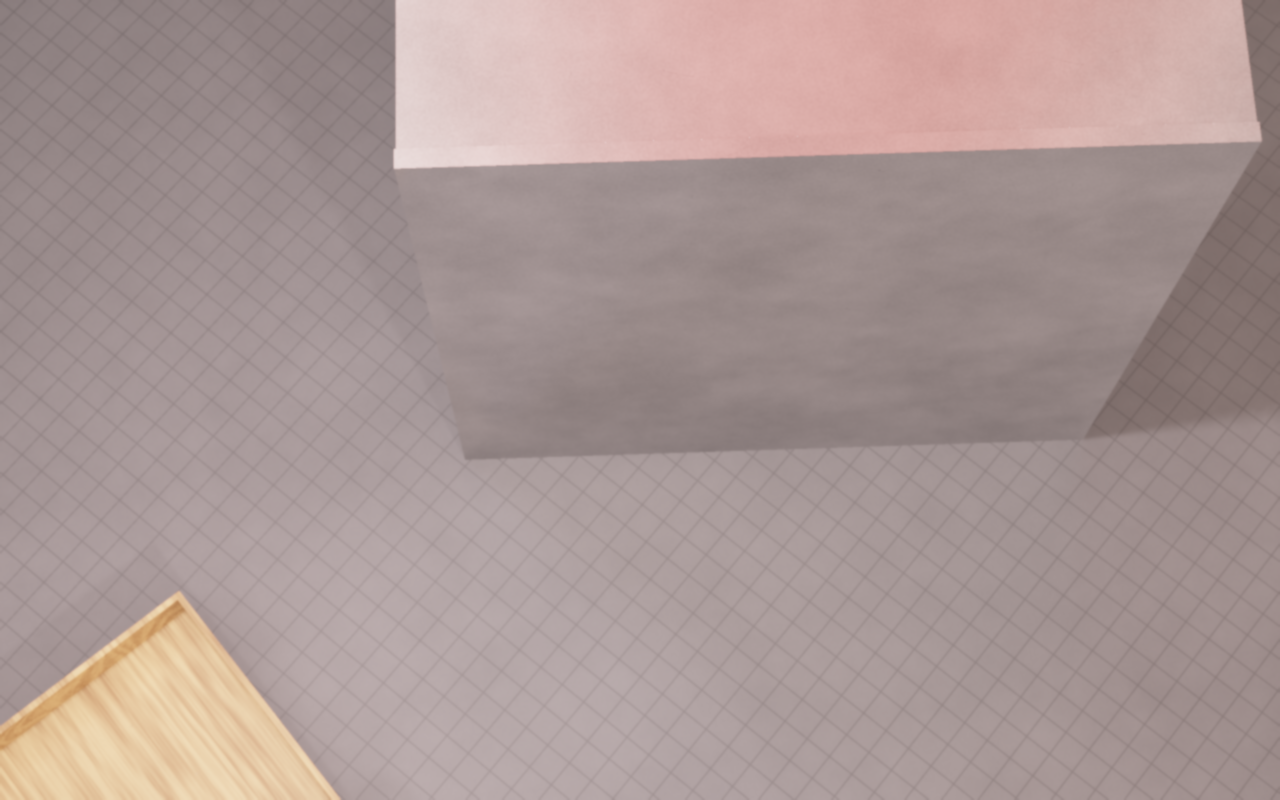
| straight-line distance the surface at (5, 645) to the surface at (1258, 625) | 50.0 cm. |
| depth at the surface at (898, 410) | 90.9 cm. |
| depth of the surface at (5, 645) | 92.7 cm. |
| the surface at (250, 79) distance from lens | 100.6 cm. |
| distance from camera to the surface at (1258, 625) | 92.9 cm. |
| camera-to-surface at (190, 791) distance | 90.5 cm. |
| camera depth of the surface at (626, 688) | 92.1 cm. |
